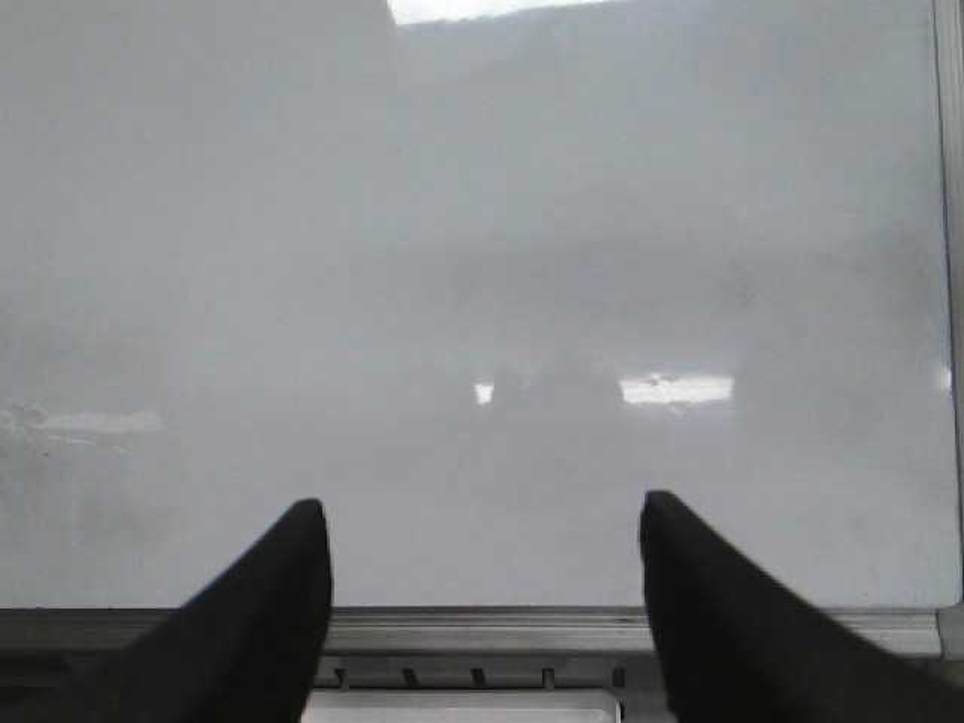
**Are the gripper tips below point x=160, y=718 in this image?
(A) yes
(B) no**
(B)

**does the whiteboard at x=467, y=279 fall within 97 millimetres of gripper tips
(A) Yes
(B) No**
(B)

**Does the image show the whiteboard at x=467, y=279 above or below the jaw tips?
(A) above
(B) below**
(A)

